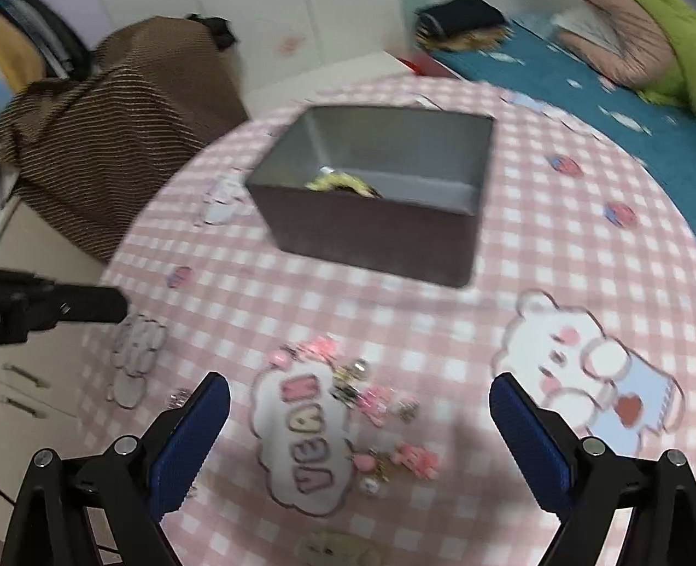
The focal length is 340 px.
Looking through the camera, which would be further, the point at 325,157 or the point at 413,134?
the point at 325,157

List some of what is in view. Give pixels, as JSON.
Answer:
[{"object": "teal cover", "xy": [688, 157]}]

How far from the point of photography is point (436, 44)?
3.271 feet

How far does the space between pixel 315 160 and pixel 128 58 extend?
1.852 ft

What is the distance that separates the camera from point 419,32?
41.09 inches

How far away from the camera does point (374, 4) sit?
3.314 ft

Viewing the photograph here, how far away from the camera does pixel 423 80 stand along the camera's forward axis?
351 millimetres

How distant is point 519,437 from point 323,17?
1.446 meters

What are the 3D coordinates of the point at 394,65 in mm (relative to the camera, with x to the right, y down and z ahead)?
(168, -811, 1066)

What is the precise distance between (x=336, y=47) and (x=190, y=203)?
1.221 m

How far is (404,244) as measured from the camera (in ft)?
0.604

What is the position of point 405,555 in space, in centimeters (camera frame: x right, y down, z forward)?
(2.8, 13.7, 12.7)

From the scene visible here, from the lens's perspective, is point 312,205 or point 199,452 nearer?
point 199,452

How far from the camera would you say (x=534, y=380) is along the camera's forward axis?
0.160 metres

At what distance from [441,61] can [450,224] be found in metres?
1.182

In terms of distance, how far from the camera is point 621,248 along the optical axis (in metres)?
0.184

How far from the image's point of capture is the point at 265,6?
934 mm

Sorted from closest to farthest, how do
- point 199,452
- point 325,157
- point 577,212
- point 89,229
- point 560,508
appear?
1. point 560,508
2. point 199,452
3. point 577,212
4. point 325,157
5. point 89,229
